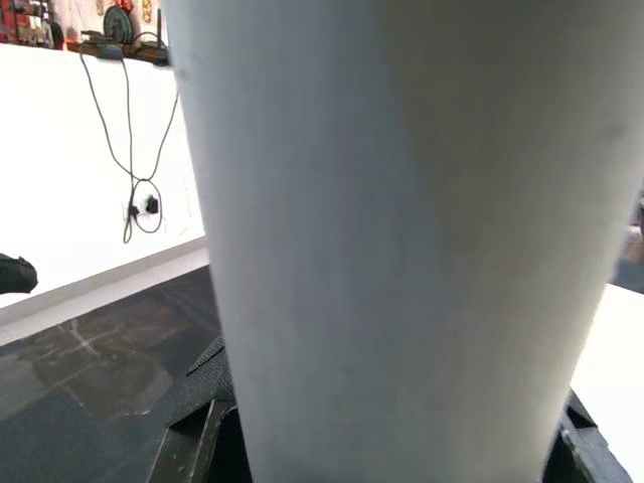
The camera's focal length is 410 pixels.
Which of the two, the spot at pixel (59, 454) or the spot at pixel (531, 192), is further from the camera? The spot at pixel (59, 454)
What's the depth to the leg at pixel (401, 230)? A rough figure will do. 0.05 m
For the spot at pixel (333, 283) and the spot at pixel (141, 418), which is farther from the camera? The spot at pixel (141, 418)
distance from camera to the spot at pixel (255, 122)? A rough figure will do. 0.05 m
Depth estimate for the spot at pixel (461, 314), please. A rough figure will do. 0.05 m
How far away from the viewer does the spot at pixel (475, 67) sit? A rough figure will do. 0.04 m
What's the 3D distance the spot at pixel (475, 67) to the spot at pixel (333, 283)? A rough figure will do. 0.03 m
